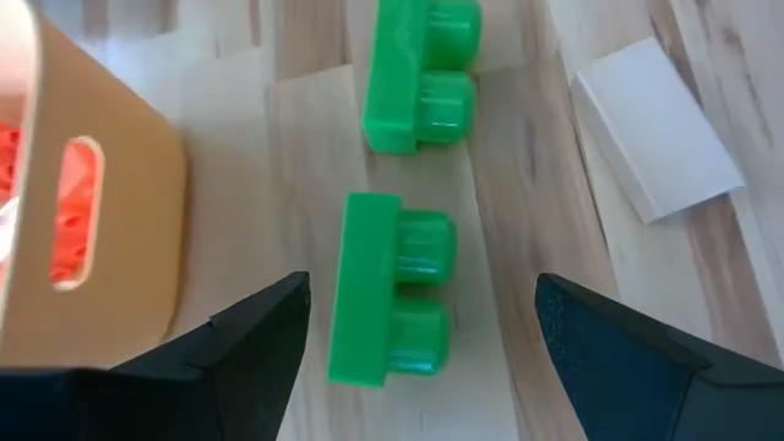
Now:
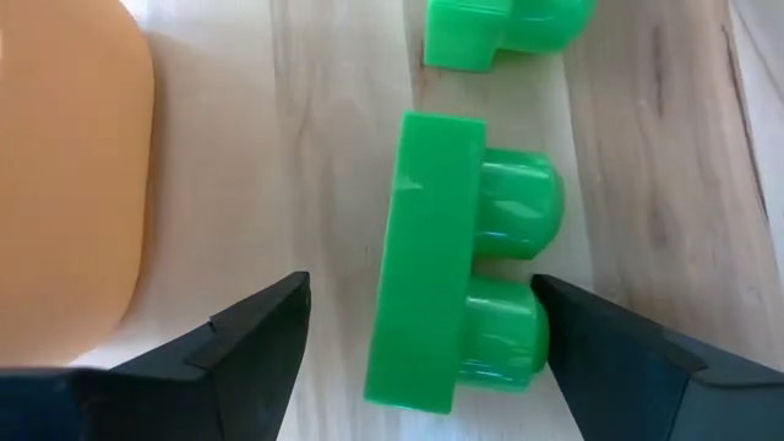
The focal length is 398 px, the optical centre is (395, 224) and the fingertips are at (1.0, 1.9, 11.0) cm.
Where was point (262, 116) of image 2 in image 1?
[261, 187]
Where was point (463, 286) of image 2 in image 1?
[388, 305]
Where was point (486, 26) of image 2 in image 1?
[399, 135]
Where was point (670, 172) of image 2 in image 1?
[542, 216]
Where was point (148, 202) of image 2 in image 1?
[183, 247]
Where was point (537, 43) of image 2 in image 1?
[443, 137]
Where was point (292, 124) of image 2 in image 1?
[282, 192]
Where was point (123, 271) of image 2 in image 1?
[163, 296]
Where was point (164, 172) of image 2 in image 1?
[194, 225]
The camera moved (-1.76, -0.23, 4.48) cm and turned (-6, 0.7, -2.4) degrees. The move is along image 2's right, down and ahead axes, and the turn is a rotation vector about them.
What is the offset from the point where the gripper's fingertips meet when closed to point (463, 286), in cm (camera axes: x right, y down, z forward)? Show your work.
In image 1: (388, 305)
Lens distortion: small
With the camera's turn undone = (388, 305) rotated by (6, -0.7, 2.4) degrees = (381, 262)
Parallax in x = 381 − 463 = -82 px
Pixels from centre = 381 − 395 = -14 px
Depth = (focal length × move right − pixels from centre × move ahead) / parallax = (398 × (-1.76) − (-14) × 4.48) / (-82) = (-700.48 − (-62.72)) / (-82) = -637.76 / (-82) = 7.8 cm
Right of the camera = (x − centre x) × depth / focal length = (463 − 395) × 7.8 / 398 = 1.3 cm
Down from the camera = (y − centre y) × depth / focal length = (286 − 224) × 7.8 / 398 = 1.2 cm
From the fingertips = (right, down, depth) − fingertips = (1.3, 1.2, 7.8) − (1.0, 1.9, 11.0) = (0.3, -0.7, -3.2) cm
Between the fingers? maybe
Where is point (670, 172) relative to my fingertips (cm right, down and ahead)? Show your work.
In image 1: (542, 216)
Lens distortion: small
With the camera's turn undone = (542, 216) rotated by (6, -0.7, 2.4) degrees = (539, 180)
Parallax in x = 539 − 670 = -131 px
Pixels from centre = 539 − 395 = 144 px
Depth = (focal length × move right − pixels from centre × move ahead) / parallax = (398 × (-1.76) − 144 × 4.48) / (-131) = (-700.48 − 645.12) / (-131) = -1345.6 / (-131) = 10.3 cm
Right of the camera ≈ 7.3 cm
Down from the camera ≈ -1.4 cm
From the fingertips = (right, down, depth) − fingertips = (7.3, -1.4, 10.3) − (1.0, 1.9, 11.0) = (6.3, -3.3, -0.7) cm
Between the fingers? no
